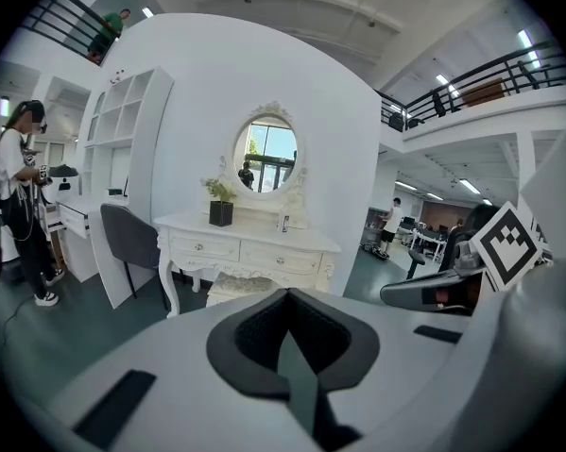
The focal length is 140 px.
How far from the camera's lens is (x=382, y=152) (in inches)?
112.03

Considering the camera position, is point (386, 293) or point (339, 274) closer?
point (386, 293)

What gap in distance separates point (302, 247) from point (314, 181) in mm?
565

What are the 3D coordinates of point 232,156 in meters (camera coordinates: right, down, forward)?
(-0.360, -0.500, 0.928)

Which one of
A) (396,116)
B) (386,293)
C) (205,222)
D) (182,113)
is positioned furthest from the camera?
(396,116)

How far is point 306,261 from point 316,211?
1.605 ft

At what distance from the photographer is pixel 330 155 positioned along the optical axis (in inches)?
37.47

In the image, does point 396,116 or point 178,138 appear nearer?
point 178,138

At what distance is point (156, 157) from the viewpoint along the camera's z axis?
2.960 ft

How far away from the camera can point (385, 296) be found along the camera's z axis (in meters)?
0.141

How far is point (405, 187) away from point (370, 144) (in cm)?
501.9

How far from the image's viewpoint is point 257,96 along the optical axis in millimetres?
819

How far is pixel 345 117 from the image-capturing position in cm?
88.7

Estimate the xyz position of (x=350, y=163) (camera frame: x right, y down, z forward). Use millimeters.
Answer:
(515, -477, 981)

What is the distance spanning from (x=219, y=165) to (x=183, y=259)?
683mm

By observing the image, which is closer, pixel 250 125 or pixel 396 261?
pixel 250 125

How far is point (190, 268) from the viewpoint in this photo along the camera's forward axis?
26.08 inches

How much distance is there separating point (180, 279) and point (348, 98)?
218.0 centimetres

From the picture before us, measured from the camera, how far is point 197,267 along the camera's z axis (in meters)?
0.666

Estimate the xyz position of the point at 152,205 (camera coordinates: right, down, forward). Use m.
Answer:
(-1.151, -0.174, 0.997)

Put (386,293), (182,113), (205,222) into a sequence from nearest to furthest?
(386,293), (205,222), (182,113)

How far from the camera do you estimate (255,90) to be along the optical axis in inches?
31.64

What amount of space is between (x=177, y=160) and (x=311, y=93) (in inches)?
45.79
